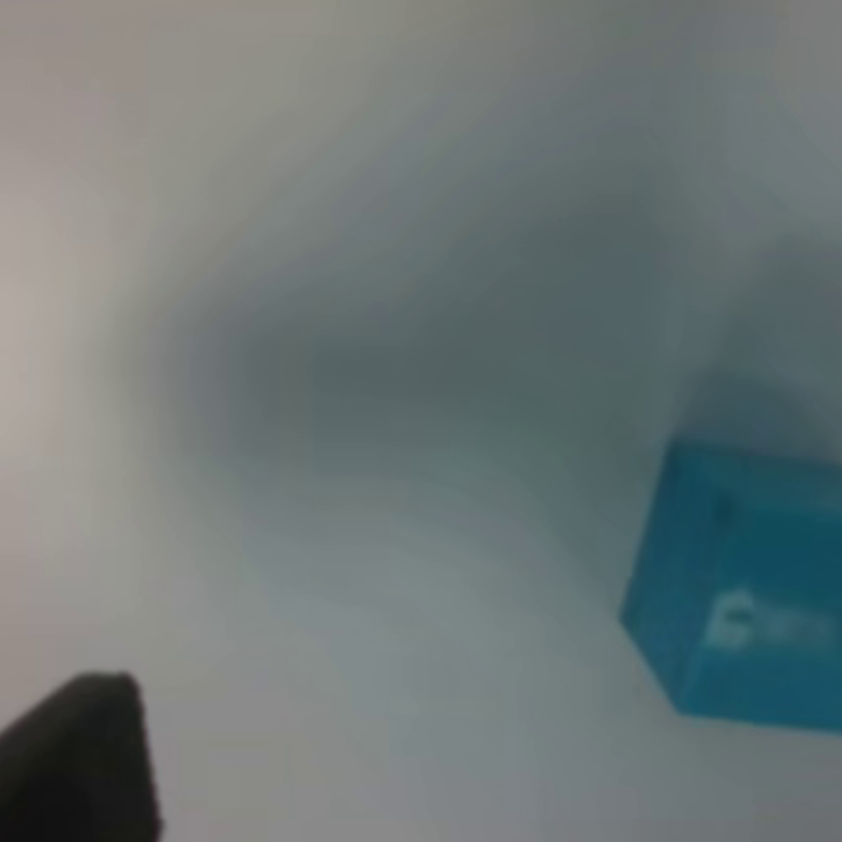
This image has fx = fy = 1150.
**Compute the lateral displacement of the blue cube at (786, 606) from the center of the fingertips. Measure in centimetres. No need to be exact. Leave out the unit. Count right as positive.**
+5

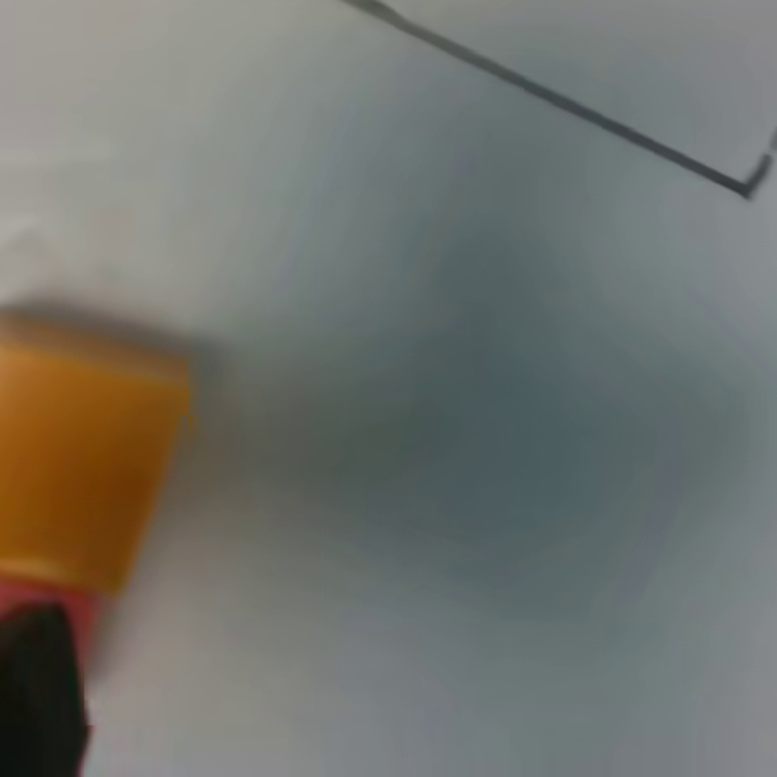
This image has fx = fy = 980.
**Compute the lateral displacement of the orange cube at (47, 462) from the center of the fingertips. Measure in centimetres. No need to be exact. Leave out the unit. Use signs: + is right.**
-6

